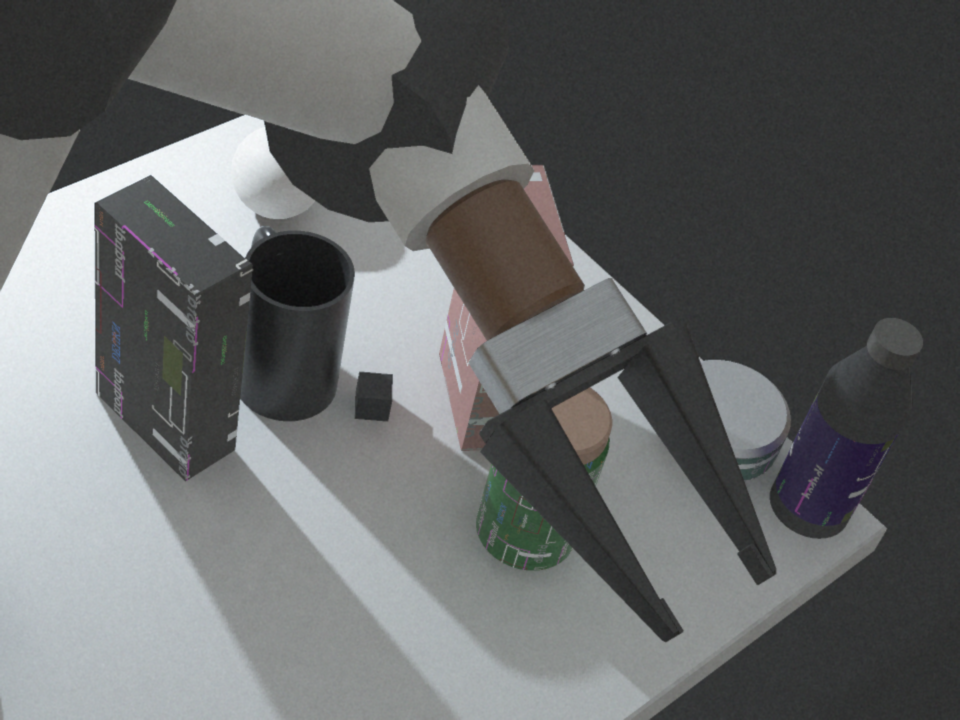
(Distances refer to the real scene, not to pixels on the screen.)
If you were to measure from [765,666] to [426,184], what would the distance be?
147.4 centimetres

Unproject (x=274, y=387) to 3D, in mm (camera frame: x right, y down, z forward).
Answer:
(-131, 18, 1065)

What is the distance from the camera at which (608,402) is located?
1.15 meters

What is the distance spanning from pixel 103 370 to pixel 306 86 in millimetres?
451

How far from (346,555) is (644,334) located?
14.30 inches

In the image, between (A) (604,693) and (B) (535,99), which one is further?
(B) (535,99)

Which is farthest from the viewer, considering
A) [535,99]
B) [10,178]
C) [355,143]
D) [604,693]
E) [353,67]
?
[535,99]

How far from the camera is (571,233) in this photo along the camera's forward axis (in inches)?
99.25

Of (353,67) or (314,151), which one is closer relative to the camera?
(353,67)

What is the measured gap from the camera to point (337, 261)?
3.467 feet

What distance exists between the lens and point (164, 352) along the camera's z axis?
3.210ft

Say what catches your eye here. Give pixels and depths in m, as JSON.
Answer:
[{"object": "mug", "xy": [292, 336], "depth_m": 1.027}, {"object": "cube", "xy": [373, 396], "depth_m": 1.087}]

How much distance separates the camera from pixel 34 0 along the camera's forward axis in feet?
1.66

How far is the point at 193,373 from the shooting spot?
968 mm

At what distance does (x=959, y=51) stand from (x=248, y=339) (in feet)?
7.44

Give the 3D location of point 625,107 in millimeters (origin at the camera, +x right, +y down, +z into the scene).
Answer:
(239, -415, 2741)

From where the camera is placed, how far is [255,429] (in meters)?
1.08

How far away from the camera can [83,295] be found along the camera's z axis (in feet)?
3.71
